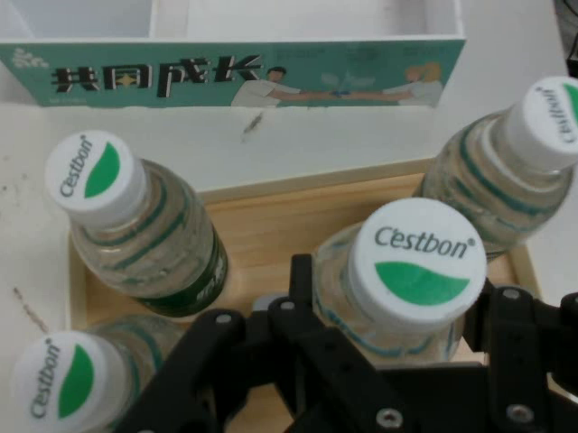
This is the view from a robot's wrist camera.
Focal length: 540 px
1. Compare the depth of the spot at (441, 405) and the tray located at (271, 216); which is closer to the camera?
The spot at (441, 405) is closest.
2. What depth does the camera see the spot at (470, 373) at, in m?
0.117 m.
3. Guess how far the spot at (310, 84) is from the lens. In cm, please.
The spot at (310, 84) sits about 38.4 cm away.
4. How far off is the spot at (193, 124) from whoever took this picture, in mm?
It's 409 mm away.
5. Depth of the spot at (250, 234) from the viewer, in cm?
Roughly 37.3 cm from the viewpoint.
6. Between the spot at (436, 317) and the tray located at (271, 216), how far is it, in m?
Close to 0.245 m.
